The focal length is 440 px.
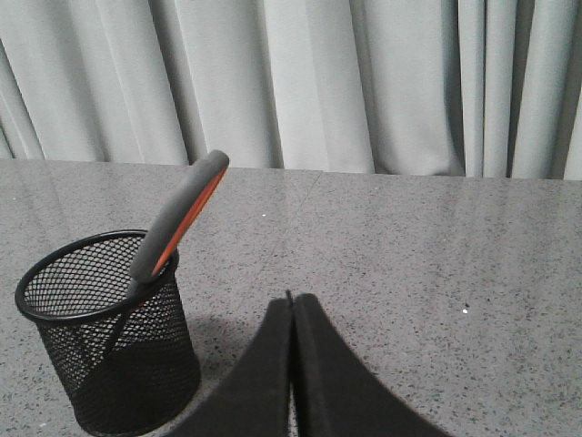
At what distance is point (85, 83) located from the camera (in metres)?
0.709

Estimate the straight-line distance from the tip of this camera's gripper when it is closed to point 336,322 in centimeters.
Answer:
23.7

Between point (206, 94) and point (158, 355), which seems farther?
point (206, 94)

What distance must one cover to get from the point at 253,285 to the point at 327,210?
154mm

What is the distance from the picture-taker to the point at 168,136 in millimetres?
679

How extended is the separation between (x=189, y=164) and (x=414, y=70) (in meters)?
0.372

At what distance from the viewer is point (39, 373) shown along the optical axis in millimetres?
323

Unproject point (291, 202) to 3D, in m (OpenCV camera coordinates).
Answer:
(-0.004, -0.008, 0.539)

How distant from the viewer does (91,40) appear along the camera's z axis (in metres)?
0.671

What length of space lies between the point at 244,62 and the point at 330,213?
0.253 m

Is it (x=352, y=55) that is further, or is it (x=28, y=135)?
(x=28, y=135)

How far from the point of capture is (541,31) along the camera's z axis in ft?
1.629

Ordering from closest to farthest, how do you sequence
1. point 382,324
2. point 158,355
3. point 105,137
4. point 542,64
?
point 158,355 < point 382,324 < point 542,64 < point 105,137

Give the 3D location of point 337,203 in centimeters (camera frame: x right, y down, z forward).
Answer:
(5.1, -0.7, 52.7)

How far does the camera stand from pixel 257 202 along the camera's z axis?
547mm

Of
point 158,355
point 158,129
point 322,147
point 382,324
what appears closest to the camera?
point 158,355

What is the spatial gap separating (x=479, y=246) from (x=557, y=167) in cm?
24.5

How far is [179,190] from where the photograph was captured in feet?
0.644

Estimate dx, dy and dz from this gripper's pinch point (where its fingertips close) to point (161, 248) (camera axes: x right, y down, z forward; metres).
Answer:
(-0.062, -0.014, 0.087)

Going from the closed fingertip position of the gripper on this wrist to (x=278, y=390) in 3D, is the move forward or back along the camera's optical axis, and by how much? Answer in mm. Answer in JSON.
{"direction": "back", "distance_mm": 45}

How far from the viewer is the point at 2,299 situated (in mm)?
407

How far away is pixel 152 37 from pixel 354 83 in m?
0.290

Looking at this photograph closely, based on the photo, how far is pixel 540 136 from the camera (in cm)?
55.4

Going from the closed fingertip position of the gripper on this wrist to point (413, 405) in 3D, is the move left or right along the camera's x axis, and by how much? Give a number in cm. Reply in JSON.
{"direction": "right", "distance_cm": 7.2}

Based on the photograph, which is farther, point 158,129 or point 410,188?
point 158,129

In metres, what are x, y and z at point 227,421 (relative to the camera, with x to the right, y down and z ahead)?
(-0.009, 0.030, 0.064)

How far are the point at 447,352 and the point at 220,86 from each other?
46.1 cm
